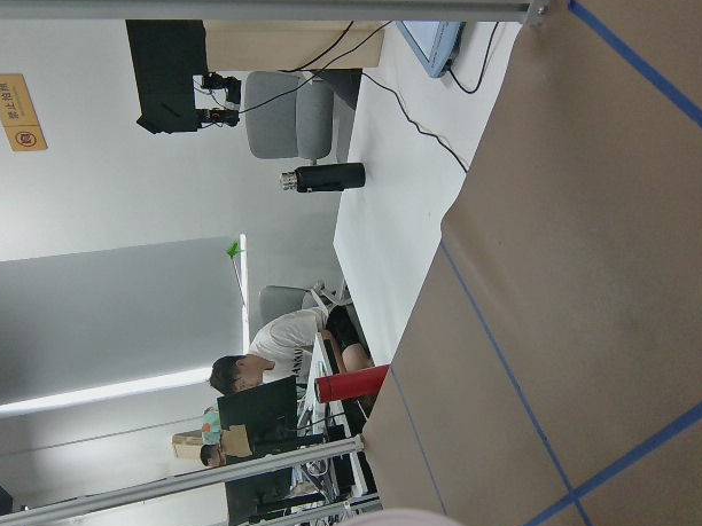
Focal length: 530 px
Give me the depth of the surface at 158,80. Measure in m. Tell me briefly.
The scene depth at the surface at 158,80 is 1.14m.
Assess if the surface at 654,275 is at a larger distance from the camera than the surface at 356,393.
No.
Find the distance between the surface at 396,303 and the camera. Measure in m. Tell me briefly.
The surface at 396,303 lies at roughly 1.34m from the camera.
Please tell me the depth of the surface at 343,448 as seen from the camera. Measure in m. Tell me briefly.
The surface at 343,448 lies at roughly 1.40m from the camera.
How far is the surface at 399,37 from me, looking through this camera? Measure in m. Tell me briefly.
The camera is separated from the surface at 399,37 by 1.12m.
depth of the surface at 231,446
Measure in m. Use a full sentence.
Looking through the camera, the surface at 231,446 is about 2.14m away.
